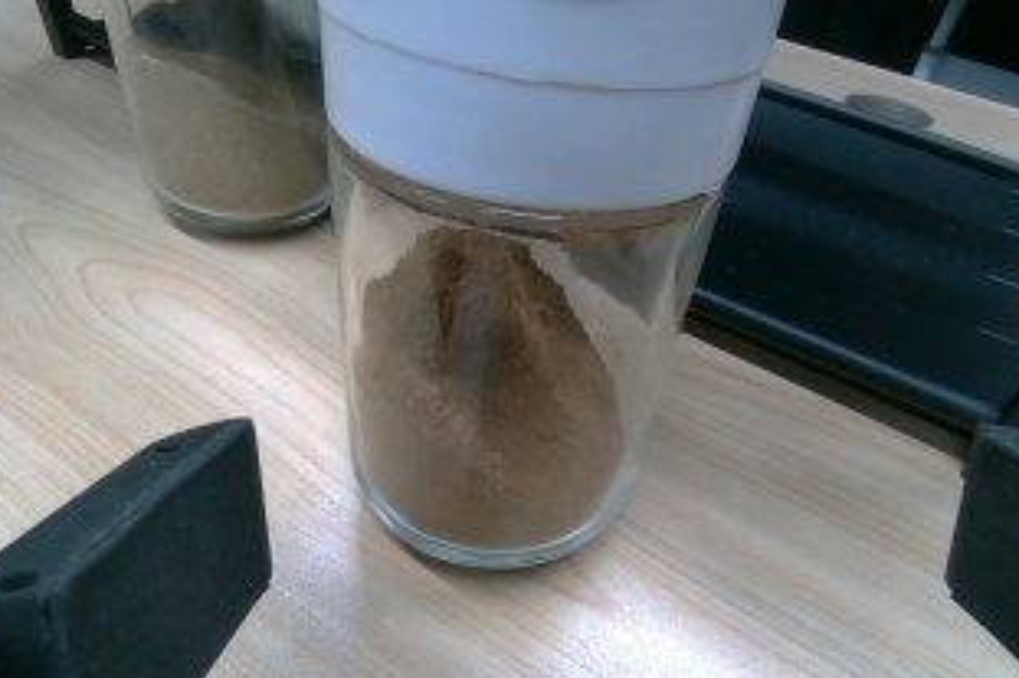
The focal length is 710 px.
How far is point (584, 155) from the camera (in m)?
0.080
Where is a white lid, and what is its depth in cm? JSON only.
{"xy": [565, 106], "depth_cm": 7.6}
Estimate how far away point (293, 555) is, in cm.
14.0
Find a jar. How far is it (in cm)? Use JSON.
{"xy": [217, 57], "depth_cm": 18.1}
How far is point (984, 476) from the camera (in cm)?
8.1
